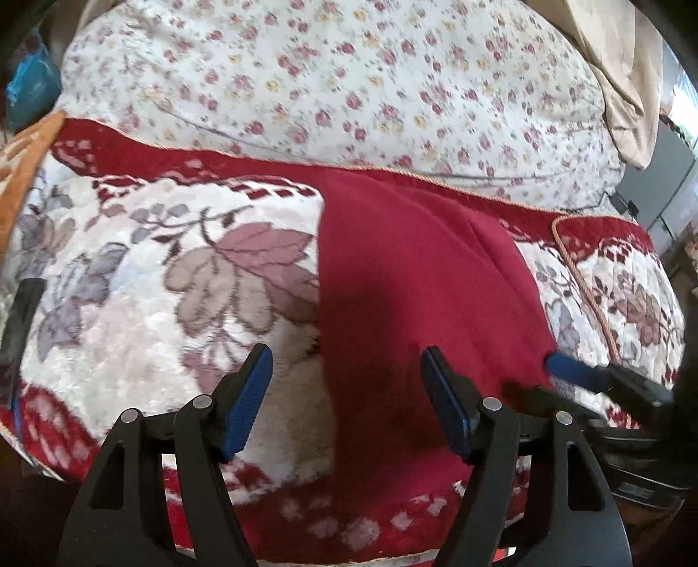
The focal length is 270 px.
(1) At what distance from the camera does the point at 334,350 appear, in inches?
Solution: 6 inches.
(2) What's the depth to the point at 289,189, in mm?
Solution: 329 millimeters.
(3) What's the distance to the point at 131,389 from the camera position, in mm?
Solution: 140 millimeters.
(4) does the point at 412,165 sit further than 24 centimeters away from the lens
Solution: Yep.
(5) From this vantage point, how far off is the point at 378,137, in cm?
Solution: 40 centimeters.
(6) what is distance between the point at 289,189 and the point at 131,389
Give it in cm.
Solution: 29 centimeters.
